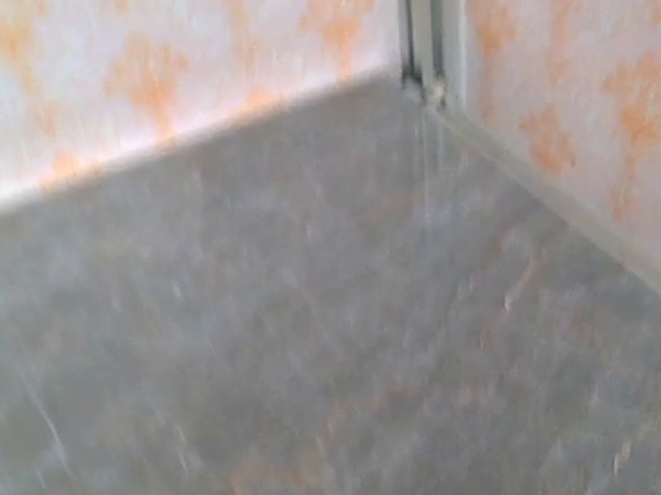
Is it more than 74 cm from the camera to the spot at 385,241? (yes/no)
no
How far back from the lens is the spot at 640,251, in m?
roughly 0.424 m
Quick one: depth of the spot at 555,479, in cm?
roughly 25.7 cm
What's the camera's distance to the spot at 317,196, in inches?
roughly 16.3 in
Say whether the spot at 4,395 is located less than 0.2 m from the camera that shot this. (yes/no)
no
